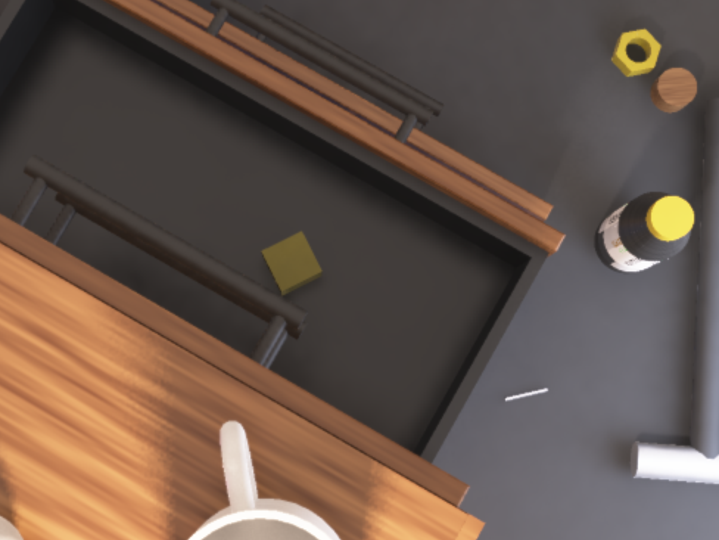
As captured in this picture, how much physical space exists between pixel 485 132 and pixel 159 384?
53.2 centimetres

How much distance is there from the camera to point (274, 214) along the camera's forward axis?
88.1 cm

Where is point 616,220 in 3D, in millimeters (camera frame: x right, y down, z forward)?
(192, -37, 1003)

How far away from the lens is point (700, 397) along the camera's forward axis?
104.3 cm

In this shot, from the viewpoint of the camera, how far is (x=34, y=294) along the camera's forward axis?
2.019 feet

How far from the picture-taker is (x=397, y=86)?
3.373 feet

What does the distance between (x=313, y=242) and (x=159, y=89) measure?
146mm

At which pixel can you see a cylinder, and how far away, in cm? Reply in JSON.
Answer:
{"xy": [674, 89], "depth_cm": 106.8}

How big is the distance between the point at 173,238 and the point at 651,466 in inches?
20.21

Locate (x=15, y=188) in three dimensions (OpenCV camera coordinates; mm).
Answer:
(-229, -54, 876)

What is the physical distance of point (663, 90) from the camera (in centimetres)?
106.7

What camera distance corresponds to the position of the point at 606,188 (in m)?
1.08

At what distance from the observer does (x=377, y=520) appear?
2.005 ft

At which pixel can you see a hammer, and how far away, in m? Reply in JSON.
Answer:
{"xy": [712, 334], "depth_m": 1.045}

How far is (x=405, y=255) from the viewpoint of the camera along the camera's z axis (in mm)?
882
